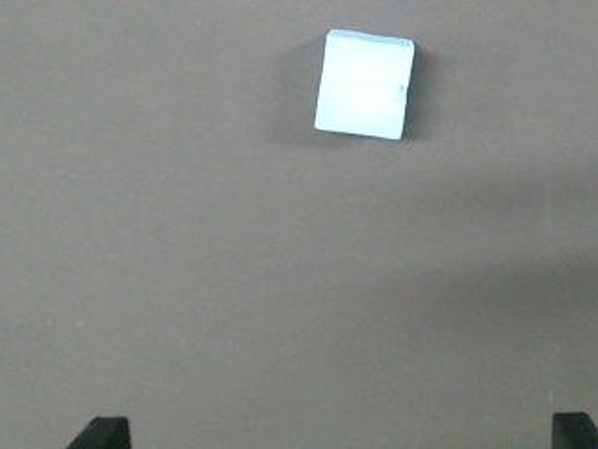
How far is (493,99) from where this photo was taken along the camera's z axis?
1.682 ft

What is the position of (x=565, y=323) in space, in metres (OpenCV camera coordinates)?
(0.213, 0.080, 0.558)

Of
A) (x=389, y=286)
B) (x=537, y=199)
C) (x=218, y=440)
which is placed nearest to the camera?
(x=537, y=199)

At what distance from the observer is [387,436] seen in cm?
61.0

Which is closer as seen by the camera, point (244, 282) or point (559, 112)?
point (559, 112)

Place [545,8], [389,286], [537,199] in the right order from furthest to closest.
[389,286]
[537,199]
[545,8]

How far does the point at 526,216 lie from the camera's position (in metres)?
0.536

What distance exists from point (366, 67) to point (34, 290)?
329 millimetres

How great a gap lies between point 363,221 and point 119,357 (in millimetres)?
232

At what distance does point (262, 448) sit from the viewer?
0.628 meters

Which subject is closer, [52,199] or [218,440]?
[52,199]

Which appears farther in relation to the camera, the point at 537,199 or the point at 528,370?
the point at 528,370

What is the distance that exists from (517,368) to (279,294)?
0.663ft

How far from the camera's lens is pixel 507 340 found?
56.9 centimetres

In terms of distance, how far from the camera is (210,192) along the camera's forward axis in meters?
0.563

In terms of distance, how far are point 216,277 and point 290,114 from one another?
145mm

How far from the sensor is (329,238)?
562mm

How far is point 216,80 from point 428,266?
0.214m

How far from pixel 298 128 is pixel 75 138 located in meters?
0.168

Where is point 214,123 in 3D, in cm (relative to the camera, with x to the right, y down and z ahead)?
(-6.2, -7.6, 54.6)

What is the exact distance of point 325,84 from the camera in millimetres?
470

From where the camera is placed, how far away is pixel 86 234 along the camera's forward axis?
586 millimetres

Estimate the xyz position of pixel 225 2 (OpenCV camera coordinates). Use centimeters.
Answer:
(-5.2, -15.9, 51.8)
